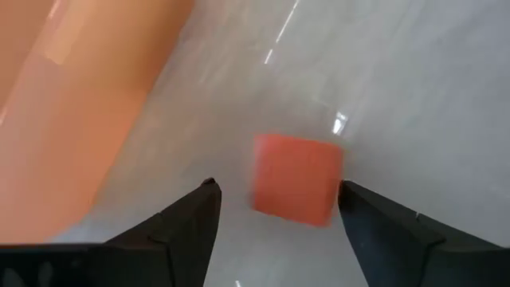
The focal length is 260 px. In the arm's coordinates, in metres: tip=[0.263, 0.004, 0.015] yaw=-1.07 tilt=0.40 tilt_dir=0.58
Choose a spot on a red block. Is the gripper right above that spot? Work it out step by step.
Red block: pixel (295, 178)
Where the gripper would land: (281, 190)
Offset right in the image ≈ 0.006 m
Offset up in the image ≈ 0.006 m
Image right, in the arm's axes = (cos(yaw), sin(yaw)) = (cos(-1.07), sin(-1.07)) = (0.480, -0.877)
Image up, in the arm's axes = (-sin(yaw), cos(yaw)) = (0.877, 0.480)
Move = offset right × image right + offset up × image up = 0.006 × (0.480, -0.877) + 0.006 × (0.877, 0.480) = (0.008, -0.002) m
Goal = tip + move = (0.263, 0.004) + (0.008, -0.002) = (0.271, 0.002) m
Length of the move = √(0.008² + (-0.002)²) = 0.008 m
Lined up (within 0.02 m)? 0.008 < 0.02, so yes
